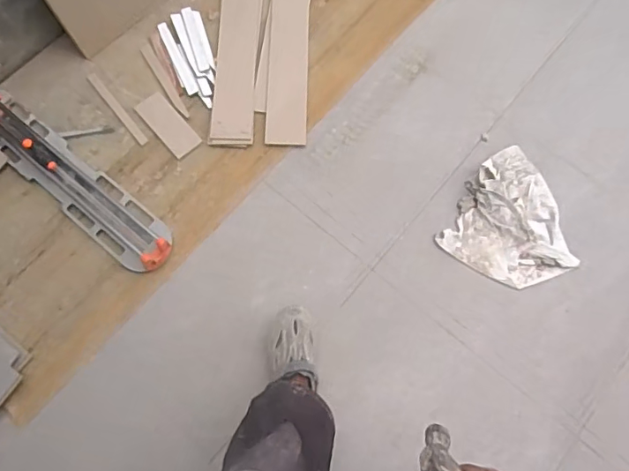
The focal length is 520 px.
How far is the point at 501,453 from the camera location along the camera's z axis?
1214 mm

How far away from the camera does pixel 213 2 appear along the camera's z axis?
4.783 feet

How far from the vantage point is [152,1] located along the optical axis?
4.709ft

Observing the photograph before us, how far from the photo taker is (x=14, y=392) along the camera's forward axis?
1131 mm

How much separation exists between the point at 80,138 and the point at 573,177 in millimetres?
1287

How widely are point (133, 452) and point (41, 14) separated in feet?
3.696

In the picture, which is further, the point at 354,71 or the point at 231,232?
the point at 354,71

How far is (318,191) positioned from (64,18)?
80.9 cm

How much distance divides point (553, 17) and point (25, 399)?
65.92 inches

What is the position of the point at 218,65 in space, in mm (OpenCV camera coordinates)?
(-263, -465, 1393)

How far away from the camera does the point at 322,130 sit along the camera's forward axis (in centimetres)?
136.8

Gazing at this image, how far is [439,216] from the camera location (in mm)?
1317

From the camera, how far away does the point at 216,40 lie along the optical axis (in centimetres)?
142.5

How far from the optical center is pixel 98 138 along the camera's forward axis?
51.94 inches

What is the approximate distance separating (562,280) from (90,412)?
43.87 inches

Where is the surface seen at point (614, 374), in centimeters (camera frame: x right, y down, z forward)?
(64.5, 29.7, 119.3)

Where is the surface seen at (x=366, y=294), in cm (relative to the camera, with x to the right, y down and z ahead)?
(12.2, 13.7, 126.0)

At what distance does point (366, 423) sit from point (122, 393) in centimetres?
54.5

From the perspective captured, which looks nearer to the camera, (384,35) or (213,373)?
(213,373)

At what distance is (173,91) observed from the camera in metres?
1.377
